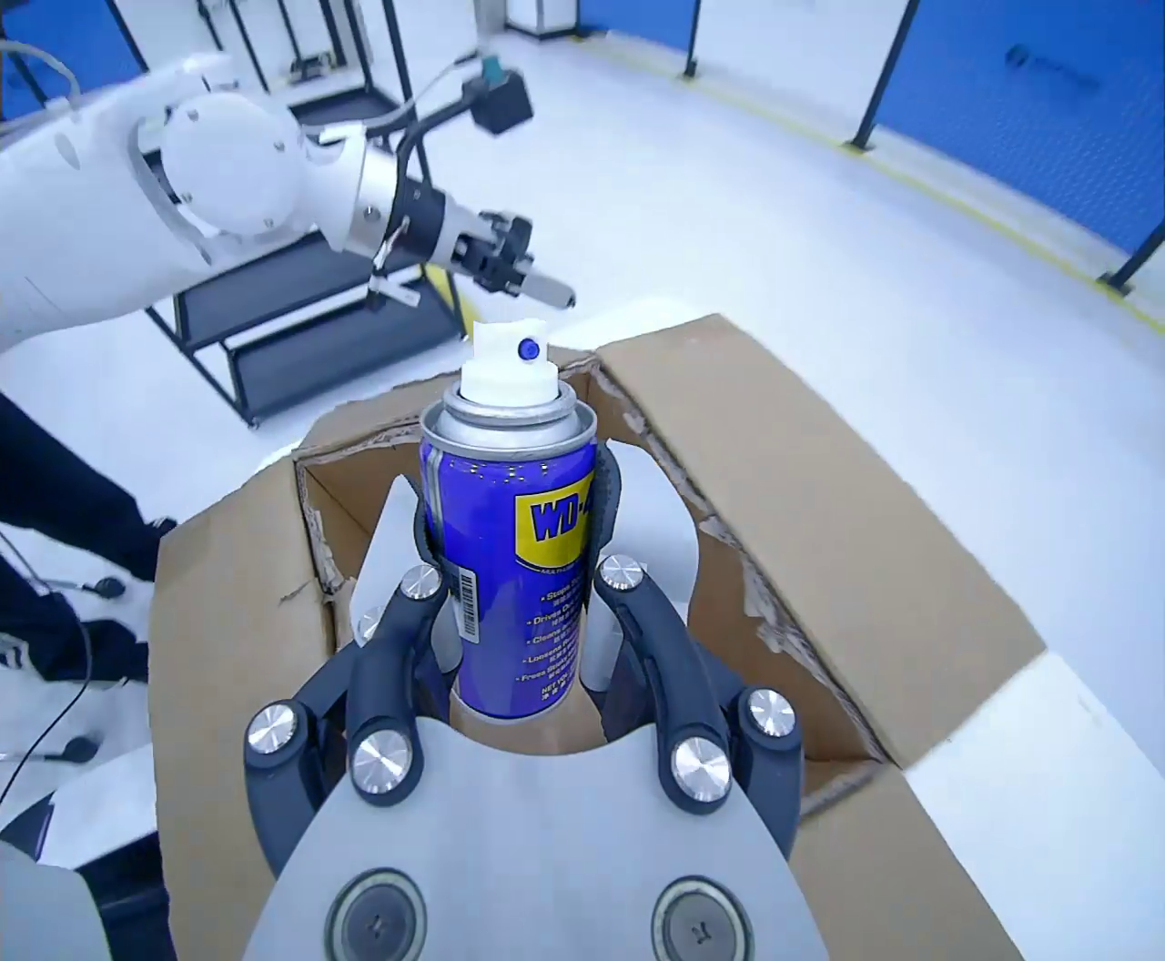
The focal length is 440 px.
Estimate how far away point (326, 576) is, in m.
0.251
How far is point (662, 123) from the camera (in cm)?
251.4
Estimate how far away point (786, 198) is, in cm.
201.8
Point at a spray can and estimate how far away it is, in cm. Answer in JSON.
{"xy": [507, 449], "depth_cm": 9.4}
